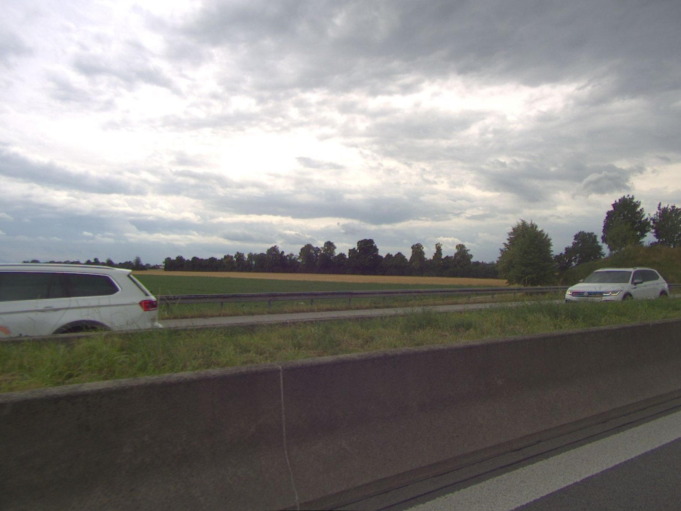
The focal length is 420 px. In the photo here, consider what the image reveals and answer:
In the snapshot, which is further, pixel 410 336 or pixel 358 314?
pixel 358 314

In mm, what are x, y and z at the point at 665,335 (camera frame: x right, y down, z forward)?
(4129, 986, 5584)

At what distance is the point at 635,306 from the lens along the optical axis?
22.8 ft

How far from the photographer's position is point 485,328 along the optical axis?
14.9ft

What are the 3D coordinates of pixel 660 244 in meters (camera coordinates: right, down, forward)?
(43.09, -1.42, 59.11)

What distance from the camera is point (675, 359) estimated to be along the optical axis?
5.63m

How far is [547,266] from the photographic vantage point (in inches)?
1716

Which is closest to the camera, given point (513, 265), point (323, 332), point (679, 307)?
point (323, 332)

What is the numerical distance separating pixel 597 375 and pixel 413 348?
257cm

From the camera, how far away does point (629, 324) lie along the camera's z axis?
5.09 meters

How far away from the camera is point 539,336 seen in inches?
164

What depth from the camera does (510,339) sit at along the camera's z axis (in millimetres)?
3936

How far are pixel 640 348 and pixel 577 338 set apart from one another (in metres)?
1.31

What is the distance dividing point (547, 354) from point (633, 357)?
1670mm

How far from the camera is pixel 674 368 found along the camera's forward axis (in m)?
5.46

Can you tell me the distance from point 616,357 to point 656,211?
213 ft

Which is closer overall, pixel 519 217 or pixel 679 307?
pixel 679 307

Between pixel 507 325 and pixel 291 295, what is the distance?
3384 mm

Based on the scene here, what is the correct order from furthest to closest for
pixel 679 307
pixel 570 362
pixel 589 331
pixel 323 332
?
pixel 679 307 → pixel 589 331 → pixel 570 362 → pixel 323 332

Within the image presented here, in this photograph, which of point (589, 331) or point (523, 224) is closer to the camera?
point (589, 331)

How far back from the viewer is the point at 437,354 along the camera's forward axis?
3.37m

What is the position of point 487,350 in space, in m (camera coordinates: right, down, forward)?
(1.27, 0.80, 3.73)

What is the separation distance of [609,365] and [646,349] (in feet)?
2.76
